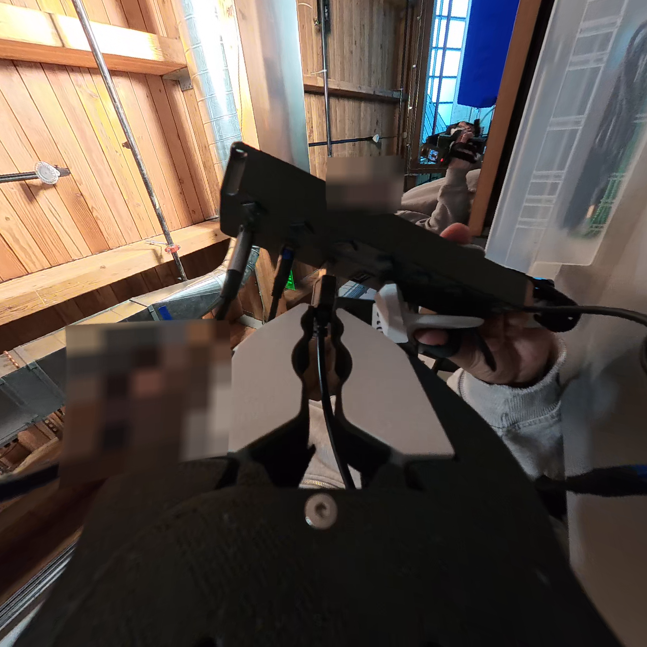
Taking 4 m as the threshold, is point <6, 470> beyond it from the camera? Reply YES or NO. NO
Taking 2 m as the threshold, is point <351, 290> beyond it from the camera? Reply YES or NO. YES
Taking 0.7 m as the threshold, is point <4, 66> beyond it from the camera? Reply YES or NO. YES
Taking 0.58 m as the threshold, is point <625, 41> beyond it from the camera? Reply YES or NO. NO
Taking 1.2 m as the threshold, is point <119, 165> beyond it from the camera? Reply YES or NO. YES
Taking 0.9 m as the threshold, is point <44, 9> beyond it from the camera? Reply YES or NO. YES
